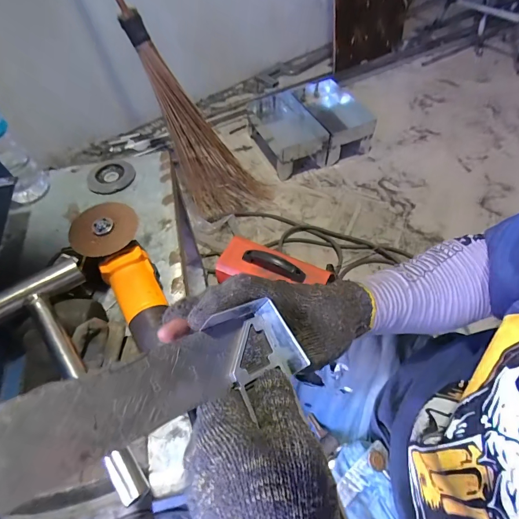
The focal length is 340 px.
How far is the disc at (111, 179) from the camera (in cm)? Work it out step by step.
Opposite edges: (87, 185), (135, 170)
Real span ≈ 10.0 cm
Apparent span = √((135 − 87)² + (185 − 170)²) = 50 px
Depth = focal length × real span ÷ apparent span = 340 × 10.0 ÷ 50 = 68.0 cm
